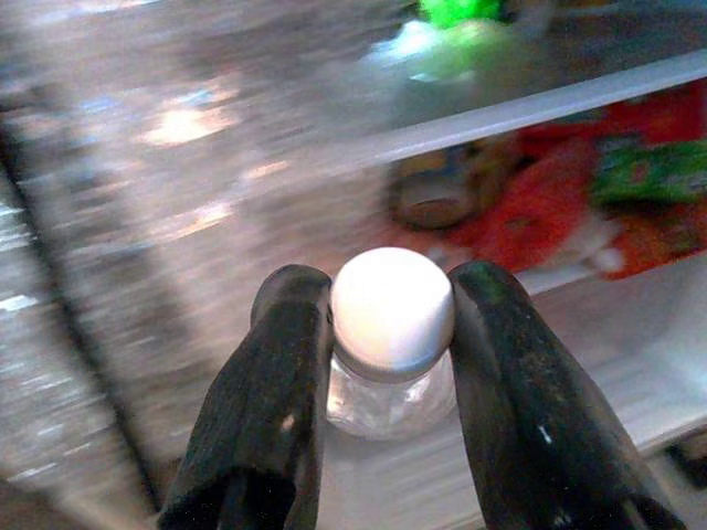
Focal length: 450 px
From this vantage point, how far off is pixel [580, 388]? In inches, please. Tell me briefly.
Pixel [580, 388] has a depth from the camera of 2.5 in.
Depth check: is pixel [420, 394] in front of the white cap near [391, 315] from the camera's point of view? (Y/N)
N
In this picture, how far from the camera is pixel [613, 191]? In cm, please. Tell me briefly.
The z-distance from the camera to pixel [613, 191] is 46.8 cm.
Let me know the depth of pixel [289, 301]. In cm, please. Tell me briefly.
The depth of pixel [289, 301] is 8.1 cm.
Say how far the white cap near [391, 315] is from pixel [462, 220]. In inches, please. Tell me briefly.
The distance of the white cap near [391, 315] from pixel [462, 220] is about 16.5 in.
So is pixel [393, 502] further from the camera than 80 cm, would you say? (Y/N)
N
